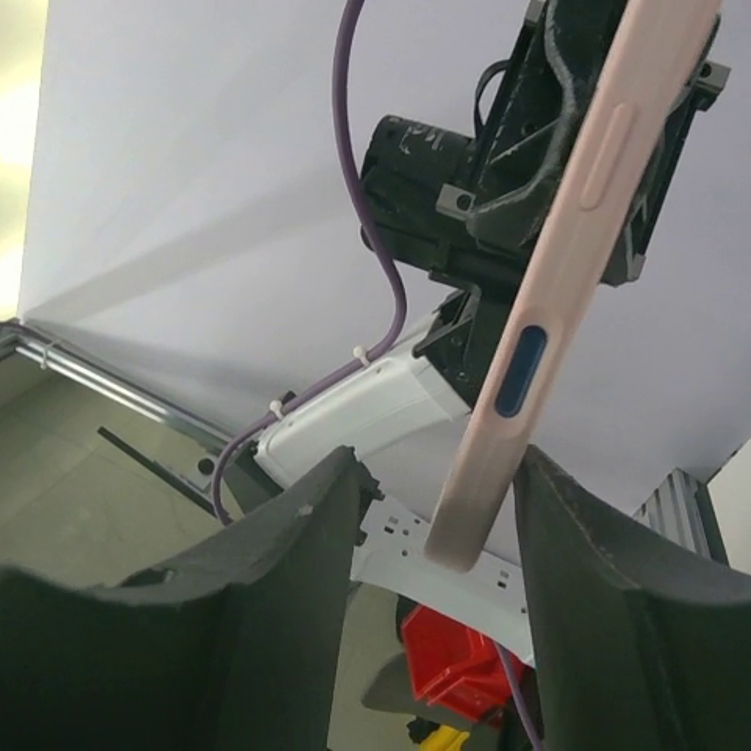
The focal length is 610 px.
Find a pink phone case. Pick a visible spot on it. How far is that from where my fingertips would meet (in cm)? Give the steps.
Where the fingertips would meet: pixel (435, 456), depth ≈ 14.9 cm
Pink phone case: pixel (661, 39), depth ≈ 9.4 cm
Forward = object depth - fingertip depth = 9.4 - 14.9 = -5.5 cm
Right of the fingertips ≈ 3.6 cm
Down from the fingertips ≈ -7.1 cm
Distance = √(forward² + right² + down²) = √((-5.5)² + 3.6² + (-7.1)²) = 9.7 cm
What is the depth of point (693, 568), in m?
0.074
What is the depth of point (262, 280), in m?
0.772
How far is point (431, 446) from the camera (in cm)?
84.1
